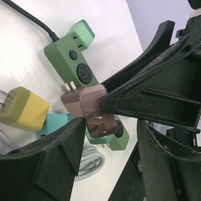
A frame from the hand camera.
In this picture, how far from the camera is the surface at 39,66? about 25.0 cm
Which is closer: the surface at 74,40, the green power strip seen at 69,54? the green power strip seen at 69,54
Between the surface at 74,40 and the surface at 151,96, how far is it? about 22.2 cm
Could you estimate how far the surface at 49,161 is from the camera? about 7.3 cm
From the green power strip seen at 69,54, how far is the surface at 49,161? about 21.6 cm
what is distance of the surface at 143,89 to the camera about 13.2 cm
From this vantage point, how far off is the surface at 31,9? about 25.6 cm
